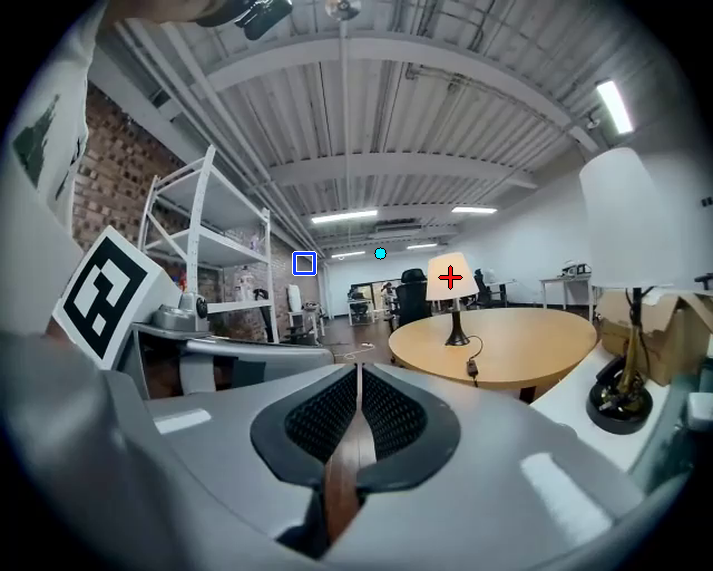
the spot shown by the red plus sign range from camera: 0.57 m
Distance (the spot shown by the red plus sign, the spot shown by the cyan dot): 4.72 m
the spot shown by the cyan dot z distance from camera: 5.22 m
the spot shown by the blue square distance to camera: 5.09 m
